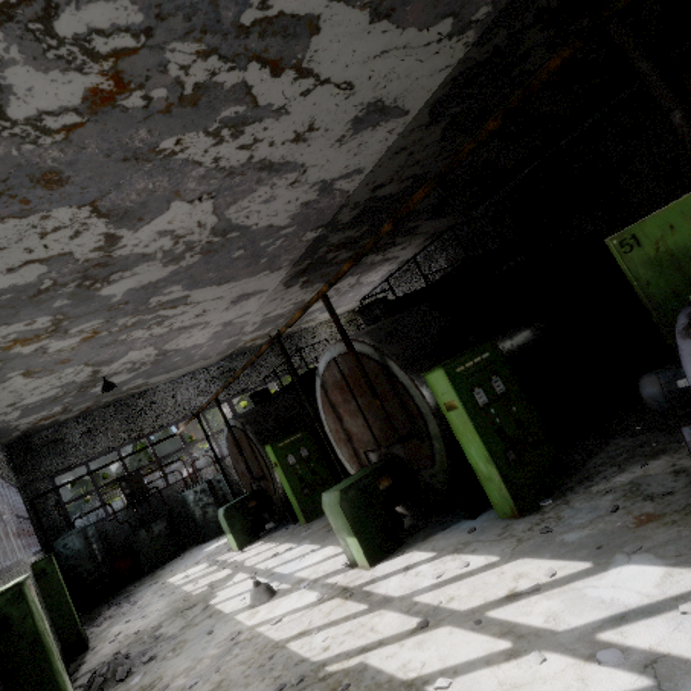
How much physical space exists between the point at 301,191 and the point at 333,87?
2999mm

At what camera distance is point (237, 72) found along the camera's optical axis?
599 cm

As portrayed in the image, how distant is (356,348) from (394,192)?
19.4ft

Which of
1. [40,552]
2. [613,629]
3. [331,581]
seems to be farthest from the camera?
[40,552]

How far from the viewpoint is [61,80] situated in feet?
15.8

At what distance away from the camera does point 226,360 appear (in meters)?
23.7

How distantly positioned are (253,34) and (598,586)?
22.7 feet

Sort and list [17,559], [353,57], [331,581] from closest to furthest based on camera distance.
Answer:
[353,57] < [331,581] < [17,559]

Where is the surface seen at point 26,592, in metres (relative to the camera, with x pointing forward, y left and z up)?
(5.76, 3.92, -3.02)

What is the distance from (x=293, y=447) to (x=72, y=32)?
1154 centimetres

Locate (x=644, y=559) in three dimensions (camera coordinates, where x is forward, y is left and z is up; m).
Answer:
(5.01, -2.89, -2.08)

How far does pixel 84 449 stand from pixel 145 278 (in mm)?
12603

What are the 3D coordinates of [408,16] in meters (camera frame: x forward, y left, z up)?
(6.66, -0.83, 4.50)

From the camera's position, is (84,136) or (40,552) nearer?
(84,136)

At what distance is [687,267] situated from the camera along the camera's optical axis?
601 cm

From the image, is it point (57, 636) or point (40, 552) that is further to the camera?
point (40, 552)

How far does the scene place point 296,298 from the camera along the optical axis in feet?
62.1

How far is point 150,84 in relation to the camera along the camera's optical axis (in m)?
5.46

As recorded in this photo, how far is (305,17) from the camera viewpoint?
573 cm

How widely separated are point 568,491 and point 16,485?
18.0 m

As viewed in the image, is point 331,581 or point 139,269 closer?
point 331,581

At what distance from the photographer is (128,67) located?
16.7 feet

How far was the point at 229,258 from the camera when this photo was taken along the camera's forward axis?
38.2 feet
